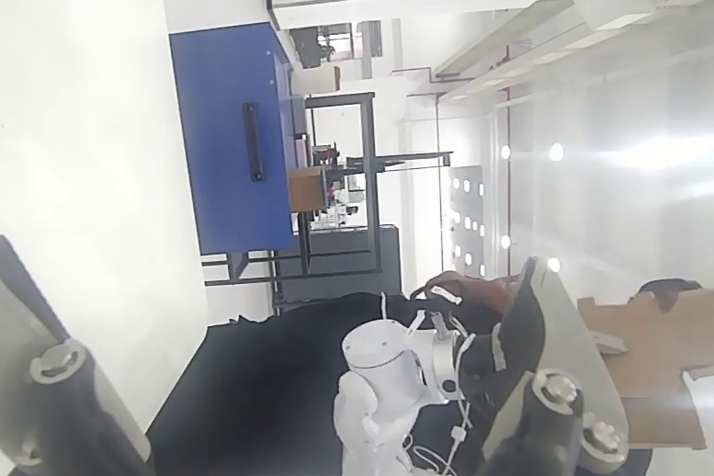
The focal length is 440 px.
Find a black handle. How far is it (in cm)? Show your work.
Location: (249, 108)
Opposite edges: (250, 102), (257, 181)
Size in pixels = sqrt((257 - 250)^2 + (181 - 102)^2) = 79 px
Actual size ≈ 13.7 cm
Distance = focal length * actual size / size in pixels = 440 * 13.7 / 79 = 76.3 cm
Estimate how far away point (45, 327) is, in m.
0.08
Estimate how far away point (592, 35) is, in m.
5.32
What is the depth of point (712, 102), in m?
4.19
